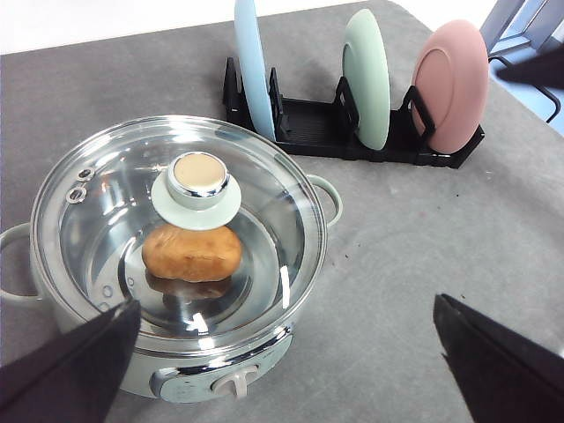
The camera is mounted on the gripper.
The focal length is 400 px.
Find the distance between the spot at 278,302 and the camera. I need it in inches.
13.1 inches
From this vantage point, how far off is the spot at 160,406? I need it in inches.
15.0 inches
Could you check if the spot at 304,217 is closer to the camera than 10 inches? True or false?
false
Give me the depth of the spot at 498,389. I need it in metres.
0.078 metres
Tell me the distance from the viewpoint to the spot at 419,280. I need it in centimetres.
53.7 centimetres
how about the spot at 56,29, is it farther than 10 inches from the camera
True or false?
true
